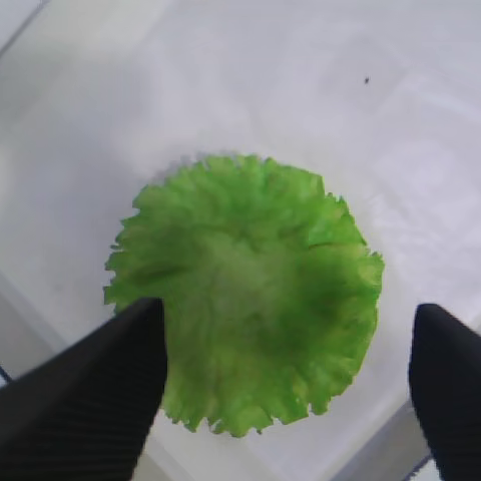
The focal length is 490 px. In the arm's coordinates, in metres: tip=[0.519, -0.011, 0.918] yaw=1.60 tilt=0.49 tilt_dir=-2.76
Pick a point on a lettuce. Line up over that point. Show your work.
Lettuce: pixel (265, 273)
Where the gripper would land: (327, 302)
Offset right in the picture ≈ -0.026 m
Offset up in the picture ≈ 0.012 m
Picture right, in the arm's axes = (cos(yaw), sin(yaw)) = (cos(1.60), sin(1.60)) = (-0.029, 1.000)
Picture up, in the arm's axes = (-sin(yaw), cos(yaw)) = (-1.000, -0.029)
Move = offset right * picture right + offset up * picture up = -0.026 * (-0.029, 1.000) + 0.012 * (-1.000, -0.029) = (-0.011, -0.026) m
Goal = tip + move = (0.519, -0.011) + (-0.011, -0.026) = (0.508, -0.037) m
Length of the move = sqrt((-0.011)^2 + (-0.026)^2) = 0.028 m
Lined up before the move (within 0.02 m)? 0.028 >= 0.02, so no
